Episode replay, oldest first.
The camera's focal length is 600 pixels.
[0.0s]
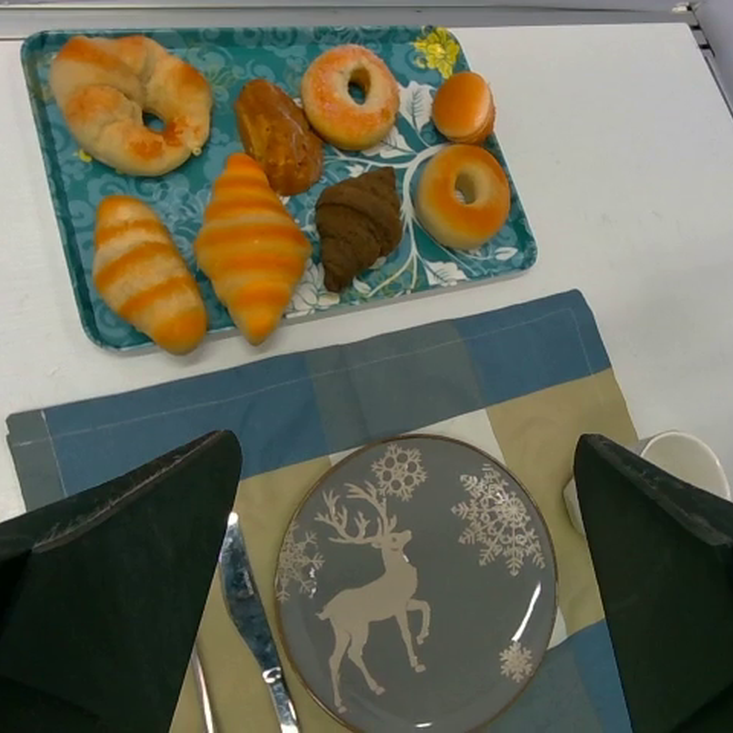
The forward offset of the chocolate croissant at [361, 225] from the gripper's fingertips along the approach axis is 30.0 cm.
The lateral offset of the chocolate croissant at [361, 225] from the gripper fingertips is 4.9 cm left.
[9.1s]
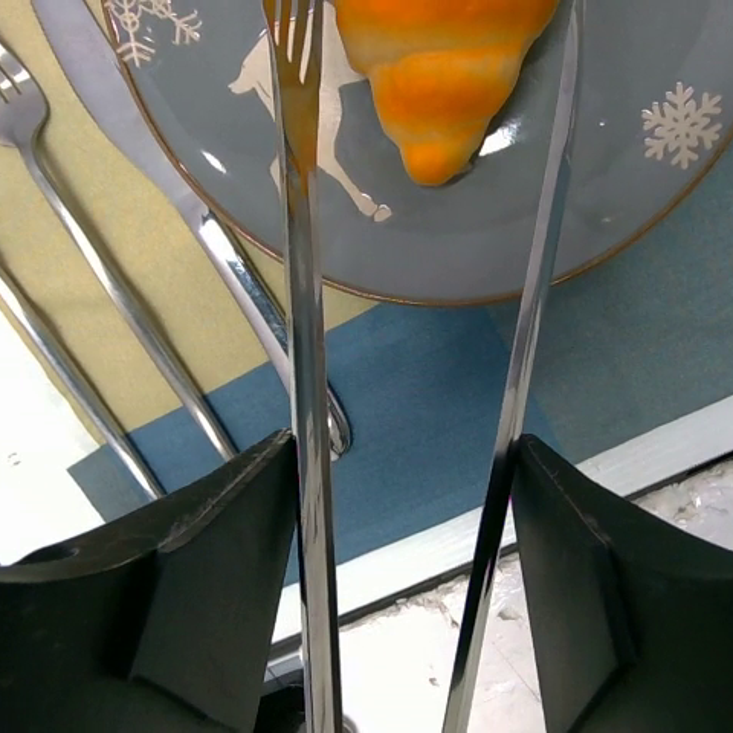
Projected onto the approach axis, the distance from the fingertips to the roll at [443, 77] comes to 9.2 cm.
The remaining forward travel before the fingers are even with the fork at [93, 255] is 10.1 cm.
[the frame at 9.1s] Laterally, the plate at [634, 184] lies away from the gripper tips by 7.4 cm right.
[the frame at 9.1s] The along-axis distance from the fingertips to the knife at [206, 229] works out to 10.5 cm.
